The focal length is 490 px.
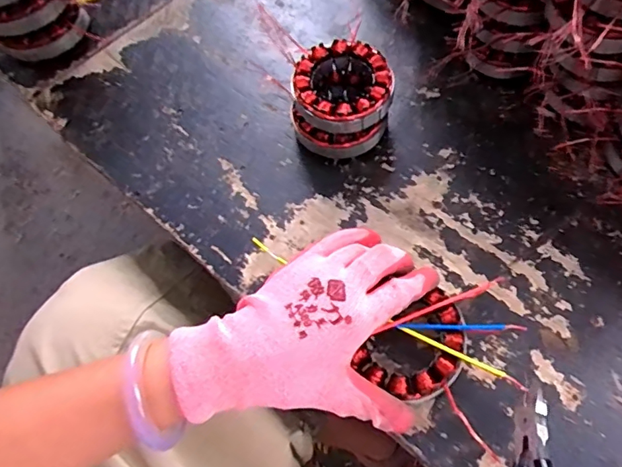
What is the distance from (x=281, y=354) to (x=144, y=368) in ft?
0.26

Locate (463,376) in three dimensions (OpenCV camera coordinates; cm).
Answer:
(11.3, 10.4, 36.0)

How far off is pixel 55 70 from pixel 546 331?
1.773ft

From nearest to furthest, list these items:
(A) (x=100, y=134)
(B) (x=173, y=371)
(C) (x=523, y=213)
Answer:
1. (B) (x=173, y=371)
2. (C) (x=523, y=213)
3. (A) (x=100, y=134)

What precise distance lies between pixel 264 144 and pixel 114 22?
25.8 cm

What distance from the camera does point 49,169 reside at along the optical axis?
125.9 centimetres

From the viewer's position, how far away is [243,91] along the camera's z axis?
50.8 centimetres

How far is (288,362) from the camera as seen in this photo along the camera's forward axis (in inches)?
11.73

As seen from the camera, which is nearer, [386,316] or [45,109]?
[386,316]

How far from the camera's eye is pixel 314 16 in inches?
21.19

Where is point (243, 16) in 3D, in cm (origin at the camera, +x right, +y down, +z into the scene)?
(-7.3, -23.9, 54.0)

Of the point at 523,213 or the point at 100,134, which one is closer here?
the point at 523,213

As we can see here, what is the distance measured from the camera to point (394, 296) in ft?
1.06

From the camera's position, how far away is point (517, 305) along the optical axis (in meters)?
0.38

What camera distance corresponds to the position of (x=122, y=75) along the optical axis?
533 mm

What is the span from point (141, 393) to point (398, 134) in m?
0.30

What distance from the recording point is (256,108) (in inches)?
19.63

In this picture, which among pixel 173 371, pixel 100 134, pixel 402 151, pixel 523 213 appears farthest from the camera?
pixel 100 134

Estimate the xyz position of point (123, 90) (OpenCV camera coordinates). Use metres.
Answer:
(-0.188, -0.148, 0.526)

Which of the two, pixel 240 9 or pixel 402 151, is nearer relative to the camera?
pixel 402 151

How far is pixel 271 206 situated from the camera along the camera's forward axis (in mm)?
444

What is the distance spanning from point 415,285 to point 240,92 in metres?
0.29

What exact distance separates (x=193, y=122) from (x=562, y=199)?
0.35m
